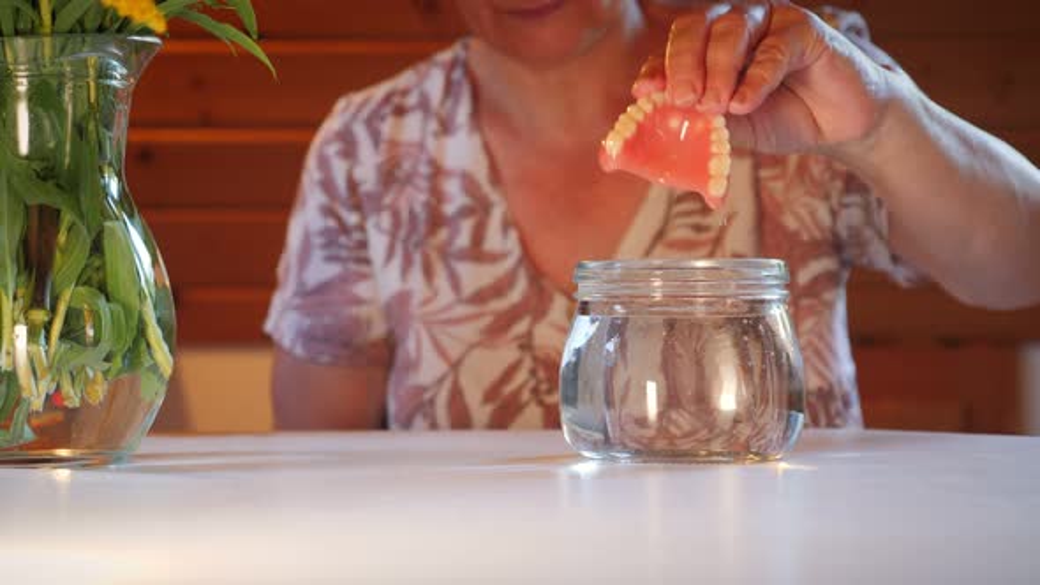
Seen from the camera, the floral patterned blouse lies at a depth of 1.67 m.
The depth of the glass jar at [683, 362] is 1.04 m.
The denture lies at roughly 1.13 m from the camera.
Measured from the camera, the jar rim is 1.04 m away.
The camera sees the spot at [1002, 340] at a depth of 2.37 m.
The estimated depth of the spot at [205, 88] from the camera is 2.39 m.
